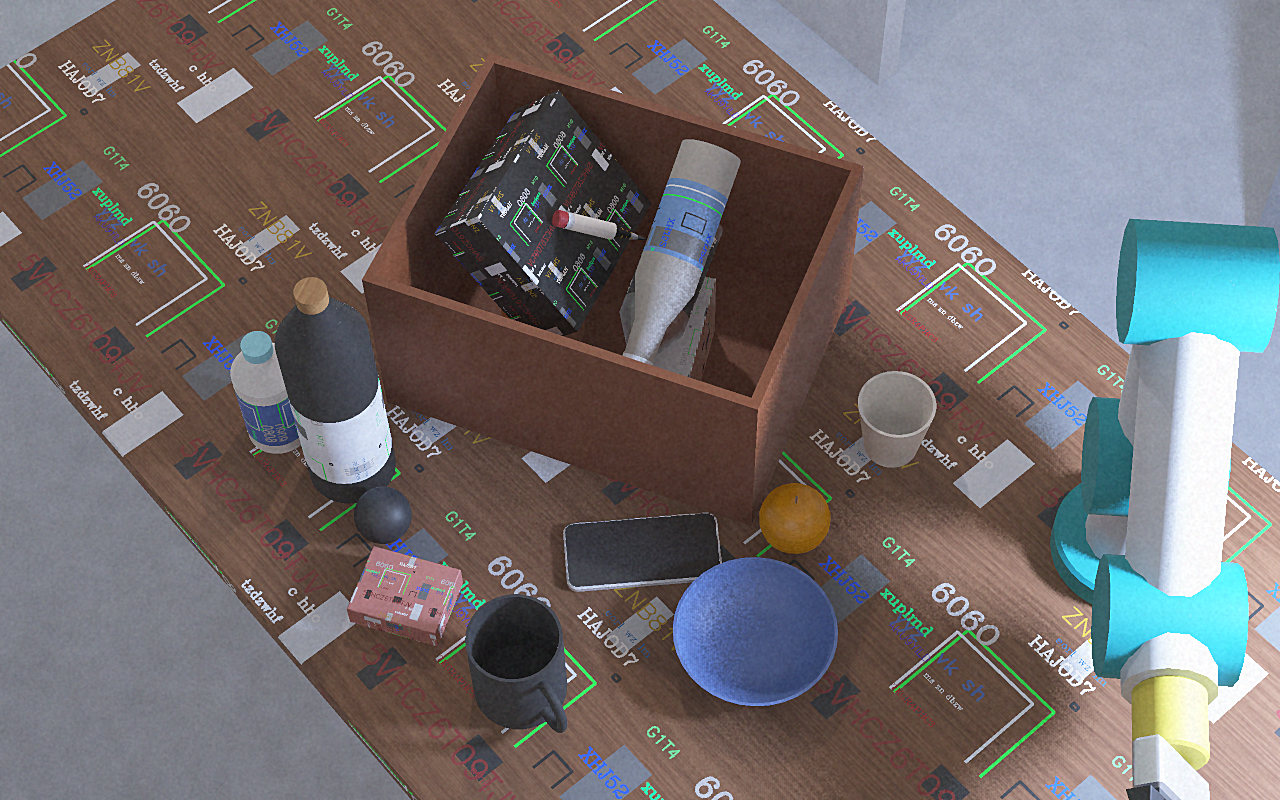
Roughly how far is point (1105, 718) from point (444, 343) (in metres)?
0.723

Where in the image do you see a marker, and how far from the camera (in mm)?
(591,226), 2205 mm

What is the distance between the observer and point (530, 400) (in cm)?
221.0

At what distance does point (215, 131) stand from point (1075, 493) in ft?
3.373

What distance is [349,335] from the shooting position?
2066 mm

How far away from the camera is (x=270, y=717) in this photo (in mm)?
3072

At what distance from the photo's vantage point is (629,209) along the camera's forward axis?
2286 millimetres

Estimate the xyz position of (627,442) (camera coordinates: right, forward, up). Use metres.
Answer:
(-0.012, 2.204, -0.041)

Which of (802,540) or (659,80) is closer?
(802,540)

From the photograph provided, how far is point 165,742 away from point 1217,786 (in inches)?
59.95

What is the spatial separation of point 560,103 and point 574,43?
356 millimetres

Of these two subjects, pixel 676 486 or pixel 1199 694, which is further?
pixel 676 486

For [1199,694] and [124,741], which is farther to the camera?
[124,741]

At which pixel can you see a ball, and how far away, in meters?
(382, 515), 2.198 meters

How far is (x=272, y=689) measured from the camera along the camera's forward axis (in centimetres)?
309.4

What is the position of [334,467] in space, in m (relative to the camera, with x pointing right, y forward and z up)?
(-0.298, 2.206, -0.066)

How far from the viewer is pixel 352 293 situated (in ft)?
7.882

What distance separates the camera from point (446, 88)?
2.550 metres

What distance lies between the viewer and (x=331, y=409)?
2115mm
